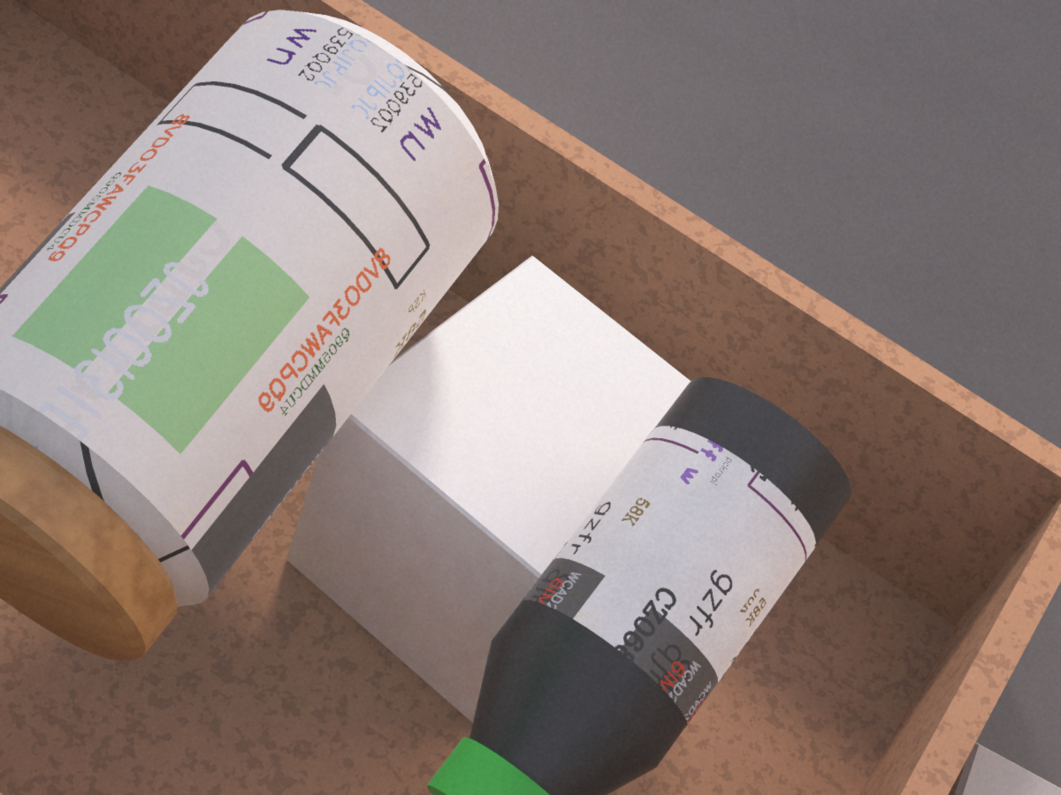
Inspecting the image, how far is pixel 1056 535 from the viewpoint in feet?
1.628

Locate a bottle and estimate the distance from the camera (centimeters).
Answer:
(649,600), 41.4 centimeters

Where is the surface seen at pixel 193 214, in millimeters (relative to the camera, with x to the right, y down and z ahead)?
(-71, -39, 409)

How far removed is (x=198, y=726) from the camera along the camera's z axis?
47.9 cm

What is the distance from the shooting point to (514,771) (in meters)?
0.409

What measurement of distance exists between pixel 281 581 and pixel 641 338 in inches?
5.06

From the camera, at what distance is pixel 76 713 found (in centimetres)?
47.2

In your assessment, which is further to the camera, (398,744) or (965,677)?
(398,744)

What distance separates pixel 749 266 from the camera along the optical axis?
1.733ft

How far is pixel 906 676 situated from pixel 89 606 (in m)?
0.250

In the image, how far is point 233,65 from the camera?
0.435m

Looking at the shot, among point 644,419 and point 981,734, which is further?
point 981,734

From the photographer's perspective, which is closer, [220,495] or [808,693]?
[220,495]

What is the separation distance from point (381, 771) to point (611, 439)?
0.102 metres

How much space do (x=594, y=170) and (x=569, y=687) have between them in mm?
178

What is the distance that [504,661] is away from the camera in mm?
419

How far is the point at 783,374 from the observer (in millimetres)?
540

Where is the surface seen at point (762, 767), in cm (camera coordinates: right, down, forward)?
(6.2, 9.9, 51.5)
